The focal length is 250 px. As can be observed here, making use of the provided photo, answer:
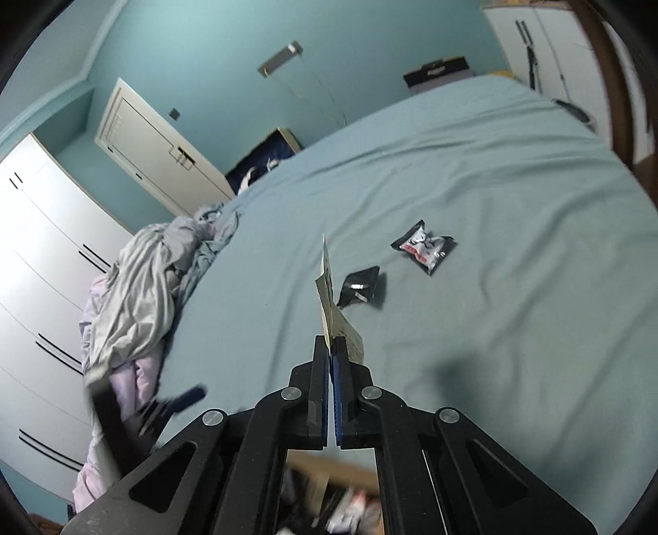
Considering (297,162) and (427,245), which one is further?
(297,162)

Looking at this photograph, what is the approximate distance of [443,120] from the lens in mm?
442

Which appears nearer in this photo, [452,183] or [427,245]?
[427,245]

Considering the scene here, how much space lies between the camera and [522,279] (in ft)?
0.68

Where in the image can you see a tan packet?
(327, 288)

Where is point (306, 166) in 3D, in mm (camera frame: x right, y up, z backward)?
(-69, 348, -731)

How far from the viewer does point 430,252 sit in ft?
0.96

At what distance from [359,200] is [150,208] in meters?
2.85

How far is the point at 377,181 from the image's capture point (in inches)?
17.98

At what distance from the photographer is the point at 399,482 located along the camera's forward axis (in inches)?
1.71

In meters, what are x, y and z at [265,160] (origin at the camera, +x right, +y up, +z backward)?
(-0.470, 0.886, -1.709)

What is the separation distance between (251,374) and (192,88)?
207.3 cm

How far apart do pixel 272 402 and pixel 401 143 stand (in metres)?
0.56

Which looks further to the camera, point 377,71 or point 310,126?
point 310,126

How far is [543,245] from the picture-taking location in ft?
0.67

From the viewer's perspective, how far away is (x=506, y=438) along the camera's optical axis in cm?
14.2

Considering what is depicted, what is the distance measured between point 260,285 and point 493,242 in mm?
414

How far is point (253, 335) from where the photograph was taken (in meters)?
0.42
